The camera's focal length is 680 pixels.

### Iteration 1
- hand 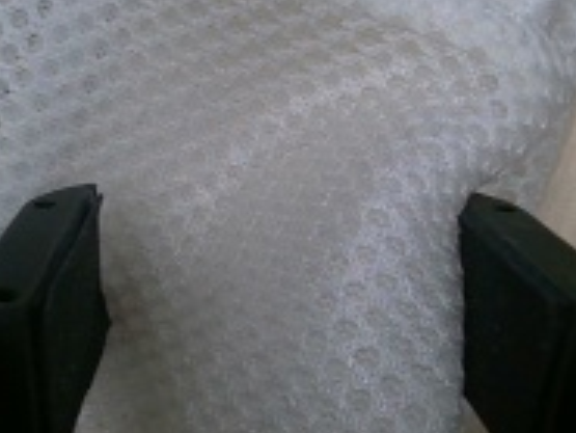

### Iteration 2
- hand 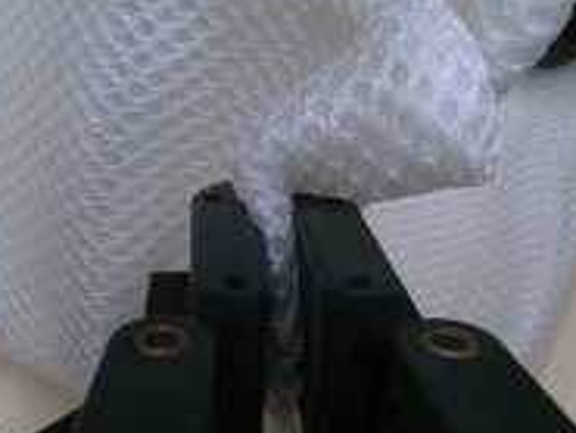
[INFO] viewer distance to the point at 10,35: 12.7 centimetres
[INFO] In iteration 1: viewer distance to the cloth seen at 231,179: 10.4 centimetres
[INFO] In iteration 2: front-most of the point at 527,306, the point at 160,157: The point at 160,157
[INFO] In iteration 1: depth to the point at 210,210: 10.3 centimetres
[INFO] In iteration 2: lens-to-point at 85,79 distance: 13.1 centimetres
